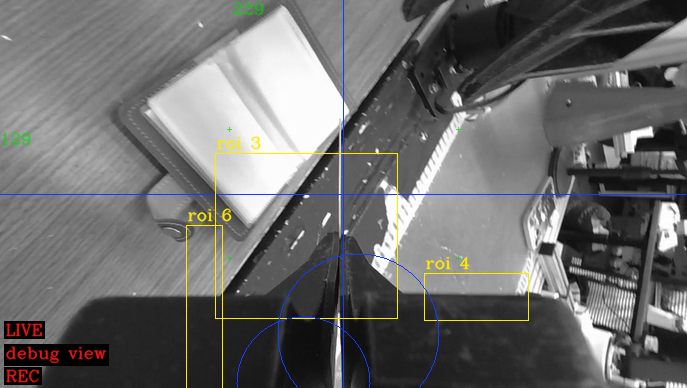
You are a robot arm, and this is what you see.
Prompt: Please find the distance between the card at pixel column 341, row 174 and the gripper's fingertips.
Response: About 164 millimeters

